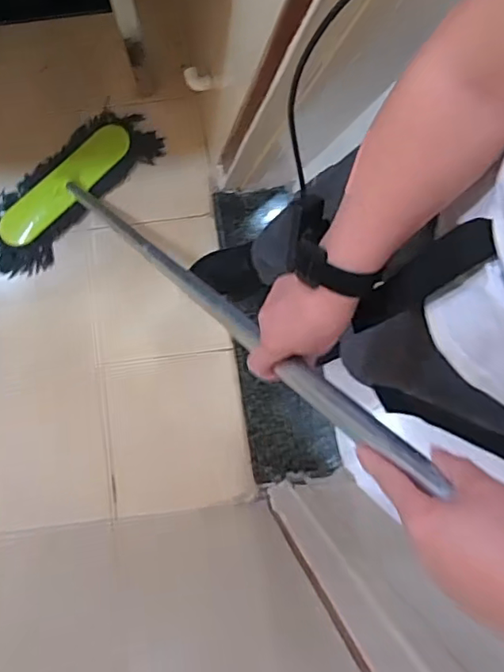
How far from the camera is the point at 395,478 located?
16.60 inches

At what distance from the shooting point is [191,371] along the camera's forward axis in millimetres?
1429

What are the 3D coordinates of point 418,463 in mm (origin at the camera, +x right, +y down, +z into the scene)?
(104, 68, 435)

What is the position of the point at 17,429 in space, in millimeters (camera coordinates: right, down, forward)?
(-546, 185, 1254)

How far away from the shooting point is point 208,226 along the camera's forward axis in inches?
49.07

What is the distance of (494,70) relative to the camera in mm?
295

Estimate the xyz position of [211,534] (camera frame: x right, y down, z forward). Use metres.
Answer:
(-0.105, 0.349, 1.251)

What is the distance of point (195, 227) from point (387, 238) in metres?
0.880

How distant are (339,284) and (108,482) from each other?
0.998m

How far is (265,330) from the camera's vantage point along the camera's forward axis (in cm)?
50.8

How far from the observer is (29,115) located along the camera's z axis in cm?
114.4

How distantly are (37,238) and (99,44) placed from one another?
0.509 metres

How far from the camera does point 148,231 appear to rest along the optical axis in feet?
3.959

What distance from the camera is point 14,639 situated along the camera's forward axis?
3.478 ft

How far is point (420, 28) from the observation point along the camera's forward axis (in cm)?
75.5

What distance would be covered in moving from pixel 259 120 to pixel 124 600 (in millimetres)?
892

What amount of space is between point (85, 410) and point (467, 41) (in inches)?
47.61
